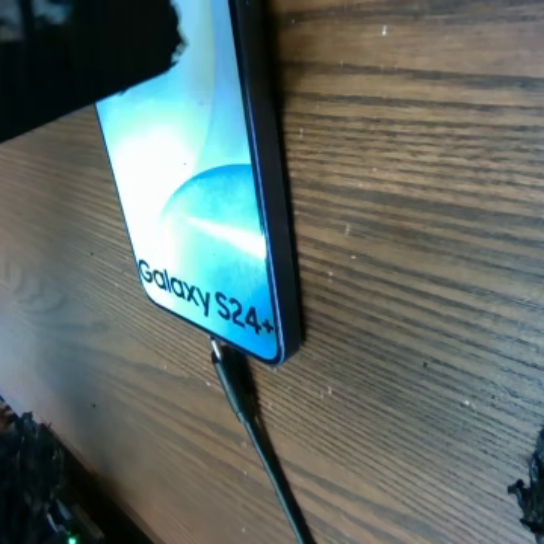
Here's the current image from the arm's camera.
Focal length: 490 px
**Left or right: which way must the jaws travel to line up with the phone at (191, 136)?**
Left.

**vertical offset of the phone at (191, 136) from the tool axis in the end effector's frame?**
2.0 in up.

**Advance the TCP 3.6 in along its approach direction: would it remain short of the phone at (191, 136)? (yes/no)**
No.

